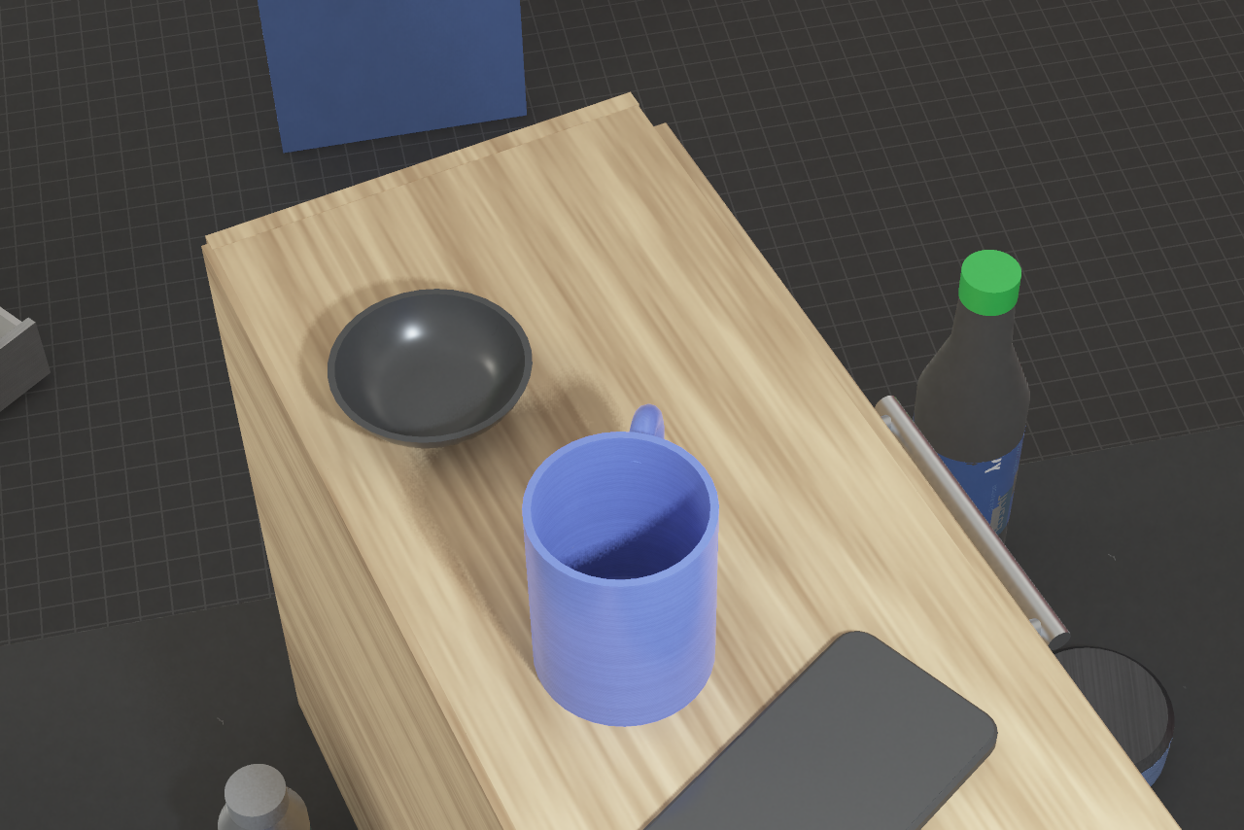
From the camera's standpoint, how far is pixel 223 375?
2.730m

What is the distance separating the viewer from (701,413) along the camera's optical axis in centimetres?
97.9

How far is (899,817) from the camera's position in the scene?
33.32 inches

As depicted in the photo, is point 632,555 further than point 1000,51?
No

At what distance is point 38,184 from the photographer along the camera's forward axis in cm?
293.7

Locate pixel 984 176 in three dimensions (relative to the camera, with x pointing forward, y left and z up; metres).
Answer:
(2.921, -0.441, 0.291)

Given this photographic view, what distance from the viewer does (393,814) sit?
1.118 meters

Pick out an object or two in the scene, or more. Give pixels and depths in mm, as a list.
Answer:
- bottle [980, 389]: 1243 mm
- bowl [430, 367]: 992 mm

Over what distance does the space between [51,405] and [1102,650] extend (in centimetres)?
168.2

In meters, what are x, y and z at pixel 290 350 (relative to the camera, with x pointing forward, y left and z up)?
(1.005, 0.139, 0.027)

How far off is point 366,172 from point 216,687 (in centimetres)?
167.7

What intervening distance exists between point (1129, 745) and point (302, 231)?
51.9cm

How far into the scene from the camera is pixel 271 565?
121.3 centimetres

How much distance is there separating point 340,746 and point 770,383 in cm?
35.2

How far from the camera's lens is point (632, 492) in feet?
2.893

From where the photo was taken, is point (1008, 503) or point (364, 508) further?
point (1008, 503)

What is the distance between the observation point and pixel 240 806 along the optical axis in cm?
116.6

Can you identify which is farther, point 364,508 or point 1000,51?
point 1000,51
